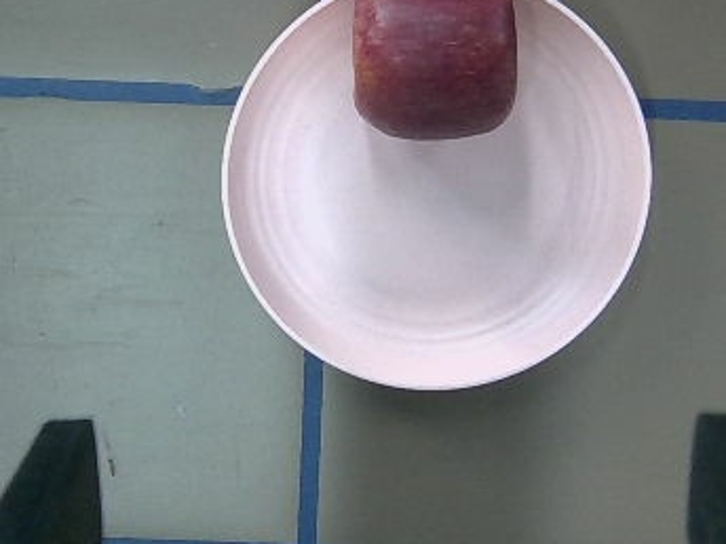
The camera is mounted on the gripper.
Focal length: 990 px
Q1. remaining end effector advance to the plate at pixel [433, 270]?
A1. 316 millimeters

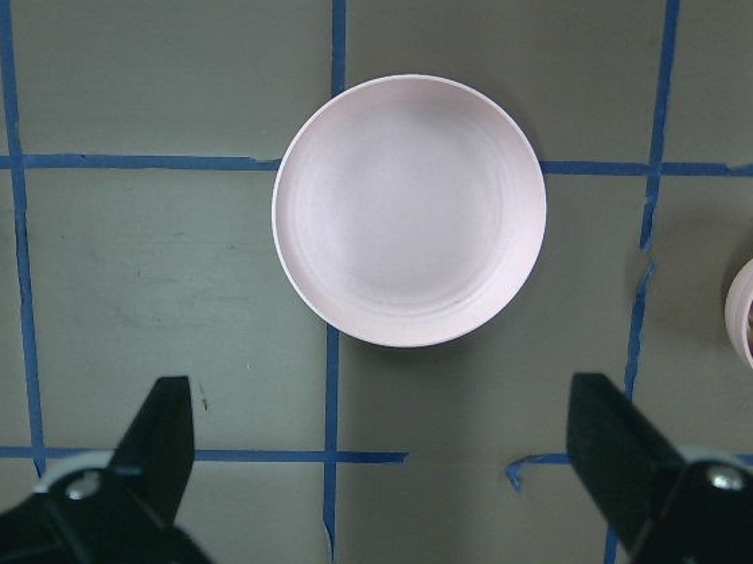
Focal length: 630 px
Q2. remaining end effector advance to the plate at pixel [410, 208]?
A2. 318 millimeters

